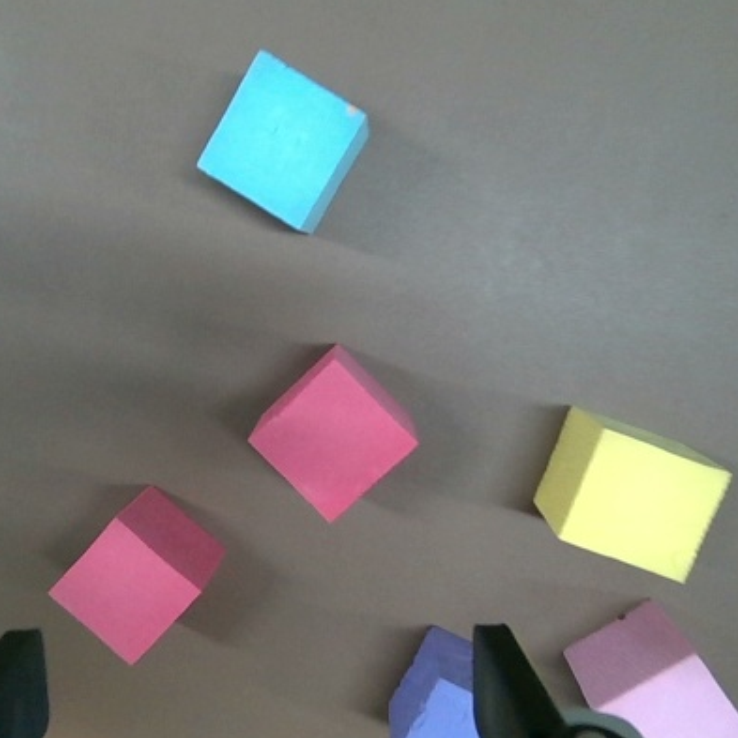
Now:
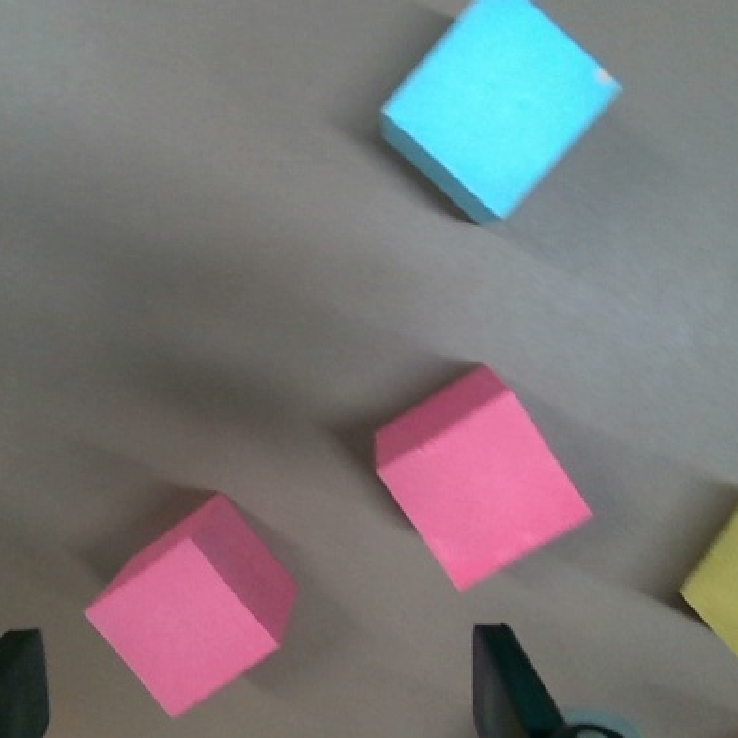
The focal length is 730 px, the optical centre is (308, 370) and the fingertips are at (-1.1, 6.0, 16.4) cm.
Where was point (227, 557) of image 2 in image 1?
[154, 531]
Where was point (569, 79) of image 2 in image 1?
[329, 118]
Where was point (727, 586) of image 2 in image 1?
[556, 486]
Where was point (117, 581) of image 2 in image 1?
[71, 565]
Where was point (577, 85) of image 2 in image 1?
[336, 121]
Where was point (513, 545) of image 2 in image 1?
[365, 480]
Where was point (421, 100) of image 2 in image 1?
[222, 152]
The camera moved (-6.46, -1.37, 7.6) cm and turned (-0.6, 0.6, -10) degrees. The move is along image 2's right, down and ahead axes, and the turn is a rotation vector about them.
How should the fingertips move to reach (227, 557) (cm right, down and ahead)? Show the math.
Same point in image 1: (154, 531)
Lens distortion: small
Without the rotation = (154, 531) rotated by (0.6, -0.6, 10) degrees = (121, 494)
Disparity in x = 121 − 227 = -106 px
Pixels from centre = 121 − 308 = -187 px
Depth = (focal length × move right − pixels from centre × move ahead) ÷ disparity = (730 × (-6.46) − (-187) × 7.6) ÷ (-106) = (-4715.8 − (-1421.2)) ÷ (-106) = -3294.6 ÷ (-106) = 31.1 cm
Right of the camera = (x − centre x) × depth ÷ focal length = (227 − 308) × 31.1 ÷ 730 = -3.5 cm
Down from the camera = (y − centre y) × depth ÷ focal length = (557 − 370) × 31.1 ÷ 730 = 8.0 cm
Offset = (right, down, depth) − fingertips = (-3.5, 8.0, 31.1) − (-1.1, 6.0, 16.4) = (-2.4, 2.0, 14.7) cm
Would closing now pinch that exact spot? no
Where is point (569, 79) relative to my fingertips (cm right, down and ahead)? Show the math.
Same point in image 1: (329, 118)
Lens distortion: small
Without the rotation = (329, 118) rotated by (0.6, -0.6, 10) degrees = (366, 116)
Disparity in x = 366 − 569 = -203 px
Pixels from centre = 366 − 308 = 58 px
Depth = (focal length × move right − pixels from centre × move ahead) ÷ disparity = (730 × (-6.46) − 58 × 7.6) ÷ (-203) = (-4715.8 − 440.8) ÷ (-203) = -5156.6 ÷ (-203) = 25.4 cm
Right of the camera = (x − centre x) × depth ÷ focal length = (569 − 308) × 25.4 ÷ 730 = 9.1 cm
Down from the camera = (y − centre y) × depth ÷ focal length = (79 − 370) × 25.4 ÷ 730 = -10.1 cm
Offset = (right, down, depth) − fingertips = (9.1, -10.1, 25.4) − (-1.1, 6.0, 16.4) = (10.2, -16.1, 9.0) cm
Would closing now pinch that exact spot? no
